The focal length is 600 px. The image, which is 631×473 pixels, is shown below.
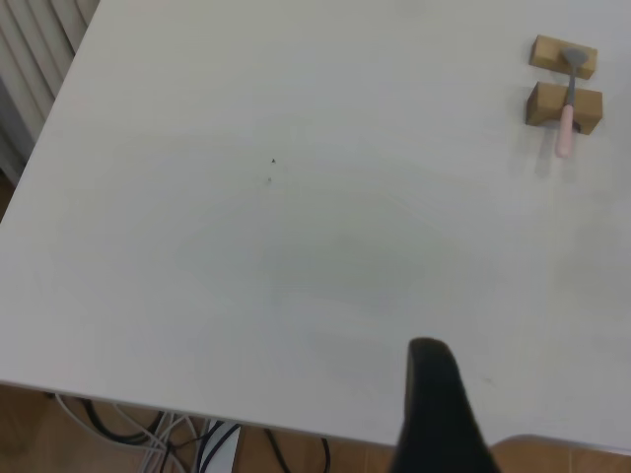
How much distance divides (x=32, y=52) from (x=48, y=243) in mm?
444

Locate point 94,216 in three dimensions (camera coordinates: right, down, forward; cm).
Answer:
(-19.9, -2.4, 53.1)

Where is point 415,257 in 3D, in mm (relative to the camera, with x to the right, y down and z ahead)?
(81, 12, 521)

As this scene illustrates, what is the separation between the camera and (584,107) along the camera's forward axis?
0.562m

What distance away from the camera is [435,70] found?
0.613 metres

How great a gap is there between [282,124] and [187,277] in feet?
0.578

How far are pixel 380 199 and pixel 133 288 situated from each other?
0.743 feet

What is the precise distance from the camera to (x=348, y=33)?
63.1cm

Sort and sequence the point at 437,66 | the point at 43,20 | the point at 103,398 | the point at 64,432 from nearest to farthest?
the point at 103,398 → the point at 437,66 → the point at 43,20 → the point at 64,432

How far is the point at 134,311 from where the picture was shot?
49.4cm

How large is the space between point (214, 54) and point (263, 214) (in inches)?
7.52

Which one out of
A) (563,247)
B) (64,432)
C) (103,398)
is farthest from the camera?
(64,432)

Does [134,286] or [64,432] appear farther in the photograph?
[64,432]

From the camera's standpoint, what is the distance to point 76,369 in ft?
1.553

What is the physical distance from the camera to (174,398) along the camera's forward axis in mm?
466

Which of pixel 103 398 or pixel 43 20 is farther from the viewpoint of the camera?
pixel 43 20

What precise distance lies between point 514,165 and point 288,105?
0.222m

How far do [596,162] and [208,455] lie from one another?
0.966m

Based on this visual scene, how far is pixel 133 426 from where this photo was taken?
4.198 feet

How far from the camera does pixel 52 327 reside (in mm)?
487

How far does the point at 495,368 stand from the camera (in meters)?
0.482

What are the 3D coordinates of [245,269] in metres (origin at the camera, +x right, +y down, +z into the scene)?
(-0.065, 0.022, 0.513)

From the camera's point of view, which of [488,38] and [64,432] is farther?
[64,432]
